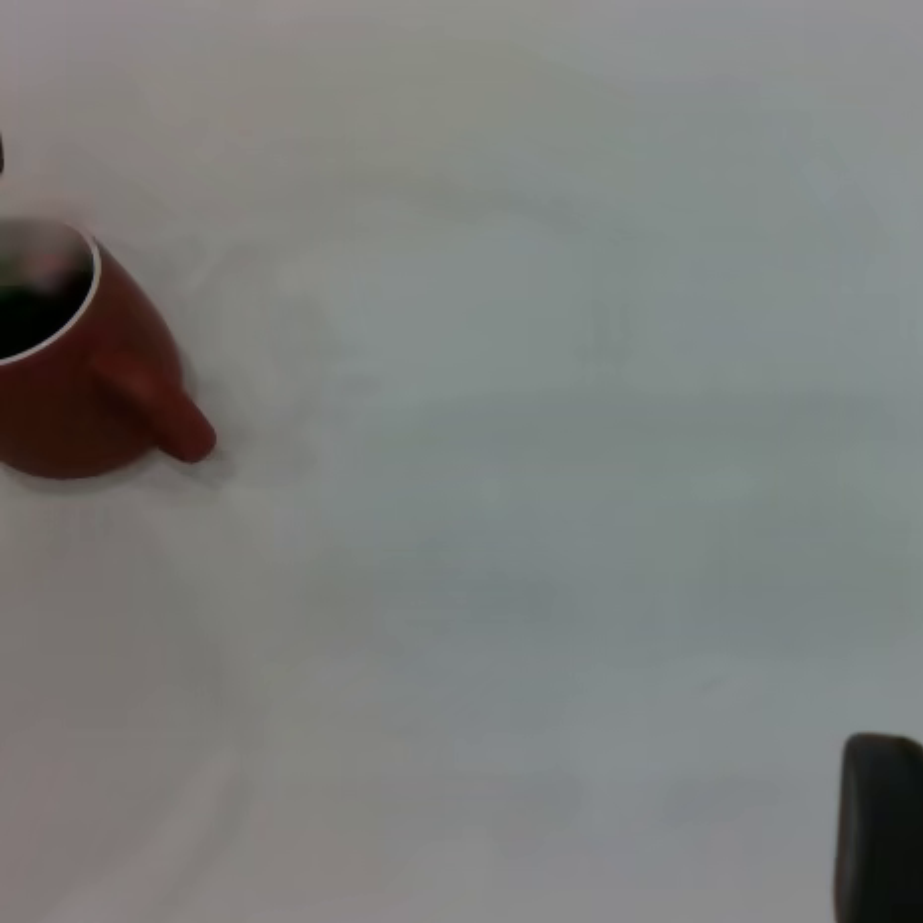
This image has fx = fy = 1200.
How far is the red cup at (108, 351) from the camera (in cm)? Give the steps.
Physical size ~ 9.8 cm
Edges: (108, 253), (108, 473)
Size in the image = 473 - 253 = 220 px
Depth = focal length * physical size / size in the image = 1200 * 9.8 / 220 = 53.5 cm
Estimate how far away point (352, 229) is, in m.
0.610
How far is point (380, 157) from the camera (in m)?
0.634
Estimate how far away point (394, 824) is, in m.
0.466
